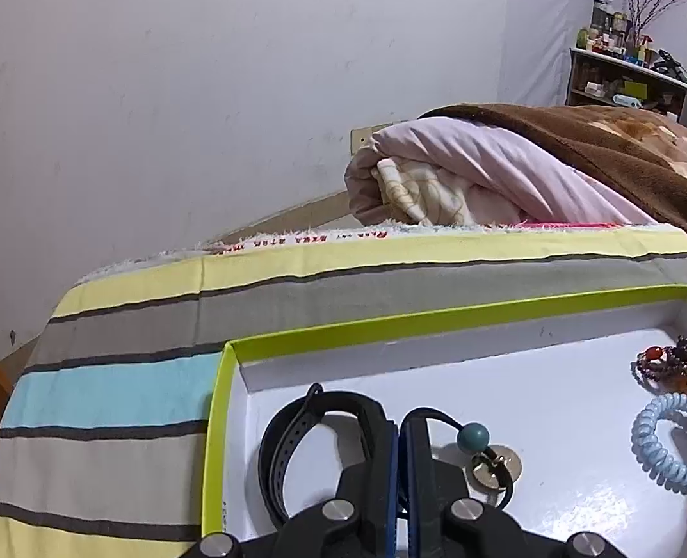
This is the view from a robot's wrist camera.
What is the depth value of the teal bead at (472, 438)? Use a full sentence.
The photo places the teal bead at (472, 438) at a depth of 140 mm.
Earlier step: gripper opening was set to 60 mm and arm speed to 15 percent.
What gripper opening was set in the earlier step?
The gripper opening was set to 60 mm.
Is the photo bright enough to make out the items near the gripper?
Yes, it's well lit.
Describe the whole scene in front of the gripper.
A black gripper is over a shallow white box with a yellow-green rim, which holds a black band, a dark cord with a teal bead and a metal disc, a pale blue coiled hair tie and a beaded item. The box rests on a striped cloth in yellow, grey and blue. Behind it are folded bedding, a plain pale wall and a cluttered shelf.
